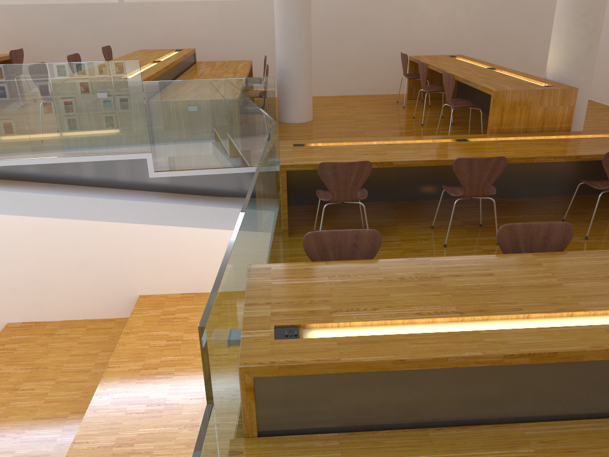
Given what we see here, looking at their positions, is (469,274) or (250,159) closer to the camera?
(469,274)

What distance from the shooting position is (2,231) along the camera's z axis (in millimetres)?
8764

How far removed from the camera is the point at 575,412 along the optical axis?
6.44ft

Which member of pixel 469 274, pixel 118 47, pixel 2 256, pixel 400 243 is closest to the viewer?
pixel 469 274

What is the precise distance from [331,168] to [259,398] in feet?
7.03

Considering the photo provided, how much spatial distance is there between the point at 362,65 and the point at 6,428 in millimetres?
7151

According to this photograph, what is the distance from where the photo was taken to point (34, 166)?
4732 millimetres

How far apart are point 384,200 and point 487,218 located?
93cm

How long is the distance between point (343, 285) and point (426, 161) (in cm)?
205

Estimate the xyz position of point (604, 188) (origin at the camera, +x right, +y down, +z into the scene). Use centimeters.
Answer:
(226, -30, 398)

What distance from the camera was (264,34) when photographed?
777 centimetres

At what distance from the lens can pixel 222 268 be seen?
2.09m

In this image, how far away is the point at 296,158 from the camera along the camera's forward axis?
13.5 feet

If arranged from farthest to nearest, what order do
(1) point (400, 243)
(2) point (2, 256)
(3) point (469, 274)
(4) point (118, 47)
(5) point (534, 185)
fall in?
(2) point (2, 256), (4) point (118, 47), (5) point (534, 185), (1) point (400, 243), (3) point (469, 274)

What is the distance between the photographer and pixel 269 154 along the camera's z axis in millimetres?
3935

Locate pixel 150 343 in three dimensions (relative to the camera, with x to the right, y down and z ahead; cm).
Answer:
(-234, 175, 802)

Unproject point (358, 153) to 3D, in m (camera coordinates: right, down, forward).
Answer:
(0.43, -0.60, 4.23)

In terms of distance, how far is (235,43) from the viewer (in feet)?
25.6

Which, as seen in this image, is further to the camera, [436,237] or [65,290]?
[65,290]

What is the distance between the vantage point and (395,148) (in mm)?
4341

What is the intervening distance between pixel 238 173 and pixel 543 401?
361 cm

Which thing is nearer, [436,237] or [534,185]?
[436,237]

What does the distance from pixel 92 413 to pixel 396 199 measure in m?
4.74
